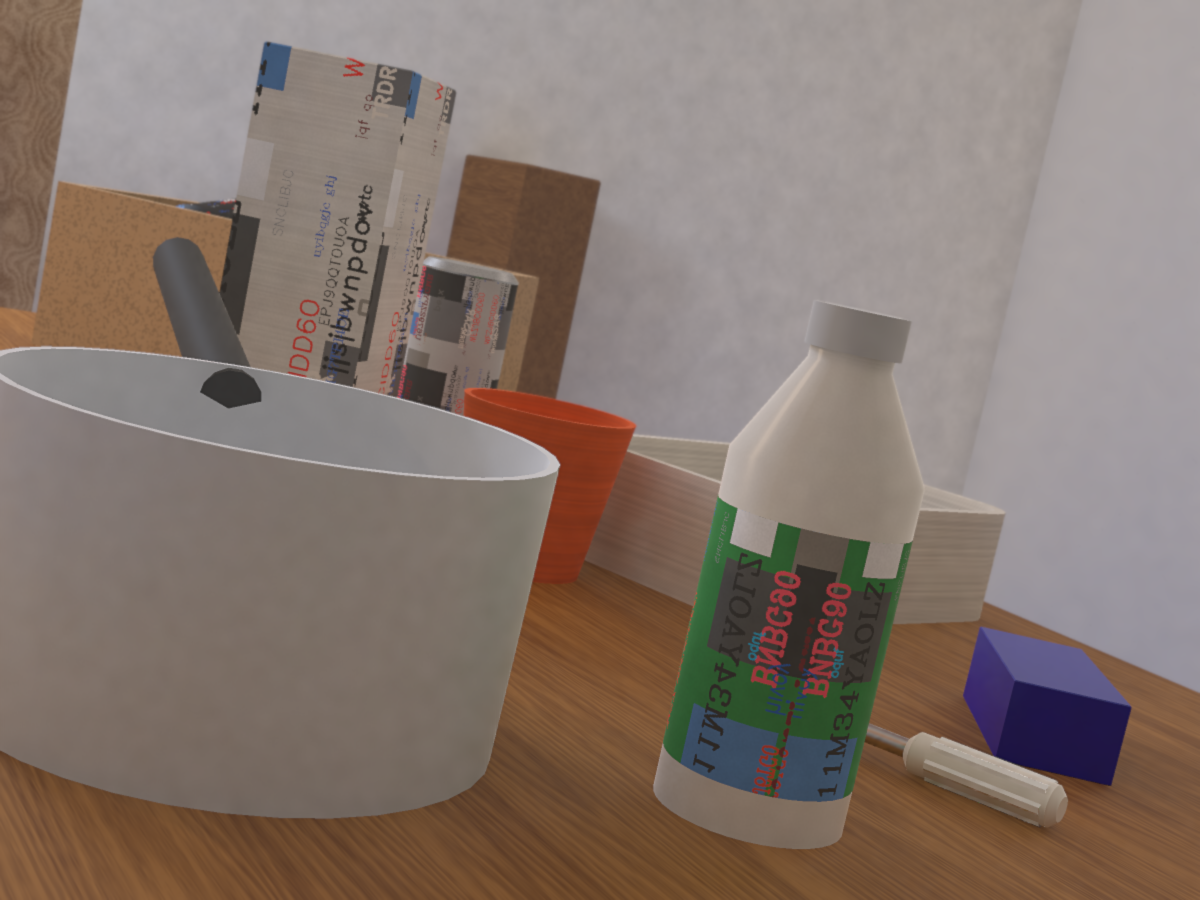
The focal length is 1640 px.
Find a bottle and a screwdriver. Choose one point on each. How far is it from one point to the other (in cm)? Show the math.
Bottle: pixel (797, 595), depth ≈ 47.5 cm
Screwdriver: pixel (976, 776), depth ≈ 56.7 cm
Offset across the image ≈ 10.2 cm
Depth offset = 56.7 - 47.5 = 9.2 cm
Total distance = √(offset across the image² + depth offset²) = √(10.2² + 9.2²) = 13.7 cm
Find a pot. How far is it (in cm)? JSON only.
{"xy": [253, 575], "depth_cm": 41.4}
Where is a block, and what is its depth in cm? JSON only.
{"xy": [1045, 706], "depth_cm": 62.6}
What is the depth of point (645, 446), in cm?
90.2
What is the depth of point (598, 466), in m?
0.761
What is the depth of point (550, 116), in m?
3.354
